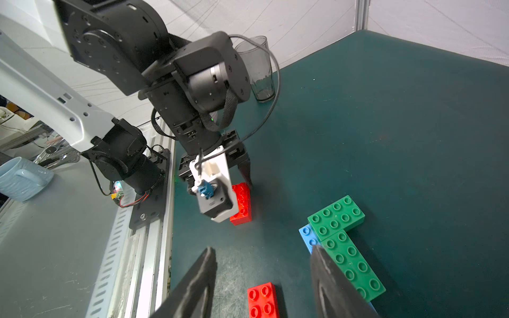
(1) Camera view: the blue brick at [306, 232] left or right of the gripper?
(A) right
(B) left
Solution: A
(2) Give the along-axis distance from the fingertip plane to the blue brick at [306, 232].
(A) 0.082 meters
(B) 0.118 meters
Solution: B
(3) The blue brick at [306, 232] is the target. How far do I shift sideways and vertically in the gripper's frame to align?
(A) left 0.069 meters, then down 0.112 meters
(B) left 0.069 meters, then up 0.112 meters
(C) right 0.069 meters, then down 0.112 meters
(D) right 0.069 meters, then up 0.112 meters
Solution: C
